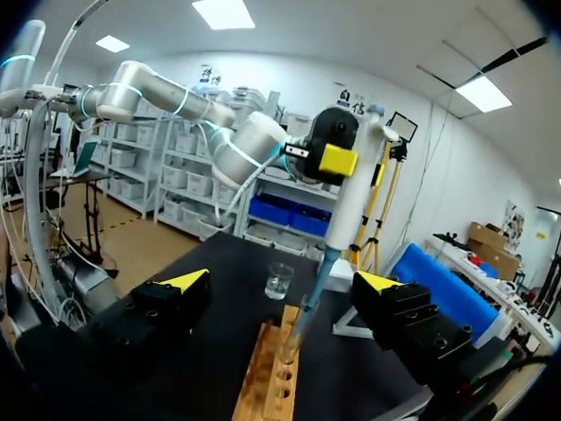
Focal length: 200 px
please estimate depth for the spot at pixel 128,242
163cm
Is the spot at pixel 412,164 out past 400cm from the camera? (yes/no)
No
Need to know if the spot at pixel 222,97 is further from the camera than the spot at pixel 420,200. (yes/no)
No
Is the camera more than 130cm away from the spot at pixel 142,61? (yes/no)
Yes
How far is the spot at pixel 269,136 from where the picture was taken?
38cm
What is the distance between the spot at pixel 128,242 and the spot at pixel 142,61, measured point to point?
351cm
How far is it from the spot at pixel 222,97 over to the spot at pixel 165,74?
180cm
